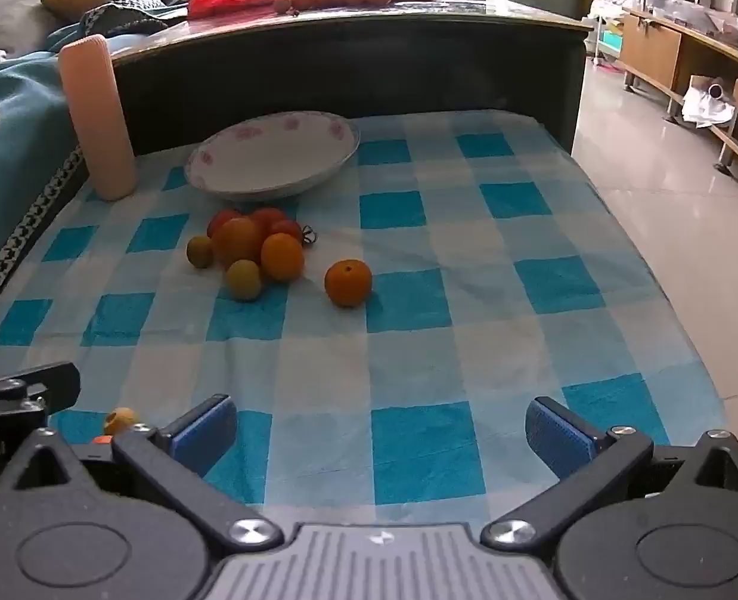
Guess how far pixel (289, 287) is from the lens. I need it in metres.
It's about 0.319 m away.
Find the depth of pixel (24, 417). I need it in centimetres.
It's about 8.8 cm away.
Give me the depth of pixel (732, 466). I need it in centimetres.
It's roughly 6.1 cm from the lens.
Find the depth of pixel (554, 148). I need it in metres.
Maybe 0.448 m.
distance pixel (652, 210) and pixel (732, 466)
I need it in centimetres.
That's roughly 108.1 cm.
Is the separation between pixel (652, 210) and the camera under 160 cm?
yep
